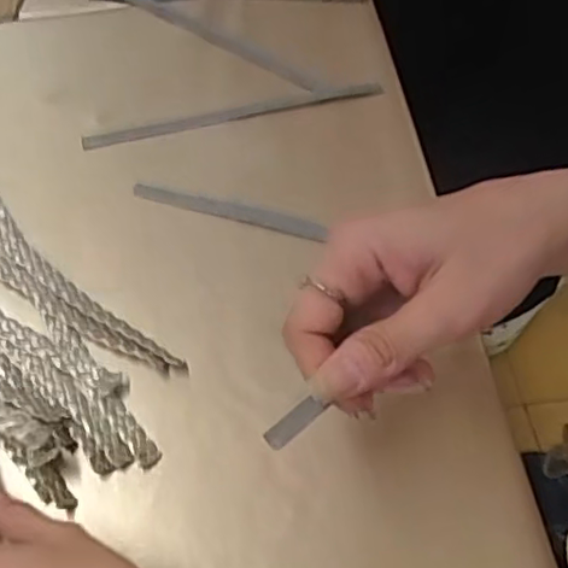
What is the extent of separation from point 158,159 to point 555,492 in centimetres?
30.6

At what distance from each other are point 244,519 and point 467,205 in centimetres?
17.3

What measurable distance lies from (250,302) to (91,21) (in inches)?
9.61

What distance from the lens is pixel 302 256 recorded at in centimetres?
42.3

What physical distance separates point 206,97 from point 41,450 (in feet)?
0.81

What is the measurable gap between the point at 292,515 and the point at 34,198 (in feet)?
0.76

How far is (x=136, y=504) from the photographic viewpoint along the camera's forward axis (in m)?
0.35

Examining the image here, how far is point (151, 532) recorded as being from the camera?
0.35m

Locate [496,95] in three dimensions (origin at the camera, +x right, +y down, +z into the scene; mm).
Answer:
(228, -204, 874)

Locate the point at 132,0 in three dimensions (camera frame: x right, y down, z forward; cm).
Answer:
(-10.7, -19.3, 52.5)

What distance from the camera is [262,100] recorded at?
476 millimetres

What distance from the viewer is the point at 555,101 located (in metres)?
0.90

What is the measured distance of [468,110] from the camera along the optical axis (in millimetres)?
878

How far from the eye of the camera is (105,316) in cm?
39.4

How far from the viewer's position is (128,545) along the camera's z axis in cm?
34.4

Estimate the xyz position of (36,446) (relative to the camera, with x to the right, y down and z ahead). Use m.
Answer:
(-0.115, 0.075, 0.332)

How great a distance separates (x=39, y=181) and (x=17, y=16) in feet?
0.47

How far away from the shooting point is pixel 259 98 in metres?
0.48
